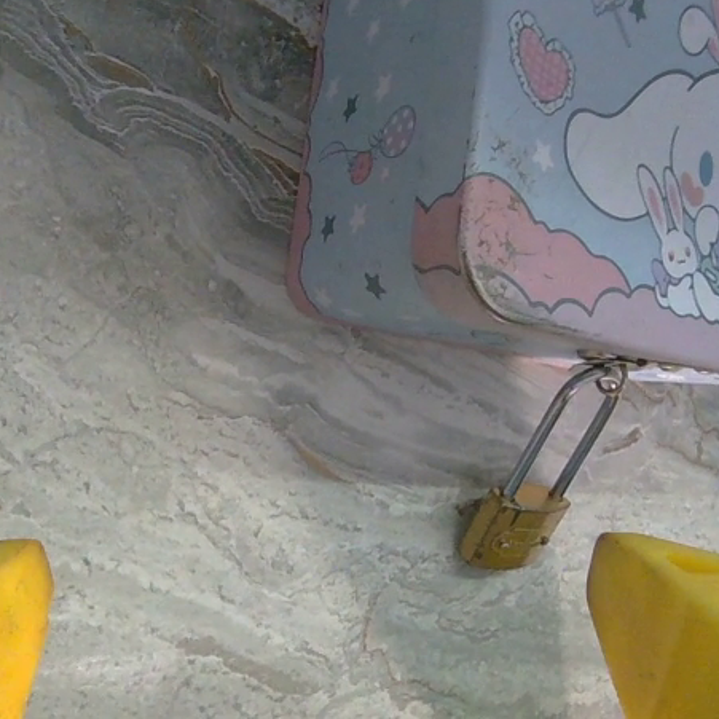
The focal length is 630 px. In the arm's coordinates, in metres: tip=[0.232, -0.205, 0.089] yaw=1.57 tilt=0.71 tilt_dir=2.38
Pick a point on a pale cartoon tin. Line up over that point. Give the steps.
Pale cartoon tin: pixel (555, 145)
Where the gripper would land: (165, 487)
Offset right in the image ≈ 0.053 m
Offset up in the image ≈ 0.073 m
Image right, in the arm's axes = (cos(yaw), sin(yaw)) = (cos(1.57), sin(1.57)) = (0.001, 1.000)
Image up, in the arm's axes = (-sin(yaw), cos(yaw)) = (-1.000, 0.001)
Move = offset right * image right + offset up * image up = 0.053 * (0.001, 1.000) + 0.073 * (-1.000, 0.001) = (-0.073, 0.053) m
Goal = tip + move = (0.232, -0.205) + (-0.073, 0.053) = (0.159, -0.152) m
Distance to move = sqrt((-0.073)^2 + 0.053^2) = 0.090 m
Lined up before moving (within 0.02 m)? 0.090 >= 0.02, so no
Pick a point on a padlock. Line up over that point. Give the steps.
Padlock: pixel (512, 525)
Where the gripper would land: (165, 487)
Offset right in the image ≈ 0.102 m
Offset up in the image ≈ -0.019 m
Image right, in the arm's axes = (cos(yaw), sin(yaw)) = (cos(1.57), sin(1.57)) = (0.001, 1.000)
Image up, in the arm's axes = (-sin(yaw), cos(yaw)) = (-1.000, 0.001)
Move = offset right * image right + offset up * image up = 0.102 * (0.001, 1.000) + (-0.019) * (-1.000, 0.001) = (0.019, 0.102) m
Goal = tip + move = (0.232, -0.205) + (0.019, 0.102) = (0.251, -0.103) m
Distance to move = sqrt(0.019^2 + 0.102^2) = 0.104 m
Lined up before moving (within 0.02 m)? 0.104 >= 0.02, so no
